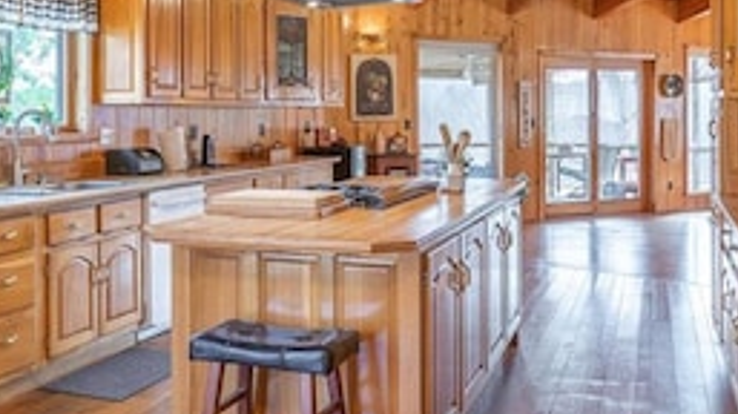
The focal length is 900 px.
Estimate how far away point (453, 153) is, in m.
4.086
